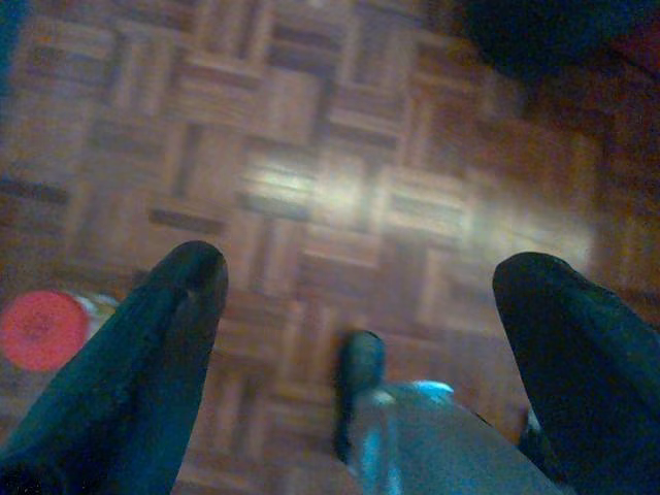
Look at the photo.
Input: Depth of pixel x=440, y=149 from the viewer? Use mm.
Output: It's roughly 699 millimeters from the lens.
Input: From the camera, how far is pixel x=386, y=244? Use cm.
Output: 67.8 centimeters.
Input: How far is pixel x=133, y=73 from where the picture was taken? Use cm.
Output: Close to 67.3 centimeters.
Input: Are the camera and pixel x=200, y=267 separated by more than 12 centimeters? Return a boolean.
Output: False
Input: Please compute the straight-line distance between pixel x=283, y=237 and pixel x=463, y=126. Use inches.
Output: Roughly 13.9 inches in a straight line.
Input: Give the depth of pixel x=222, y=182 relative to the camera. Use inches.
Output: Estimated at 26.3 inches.
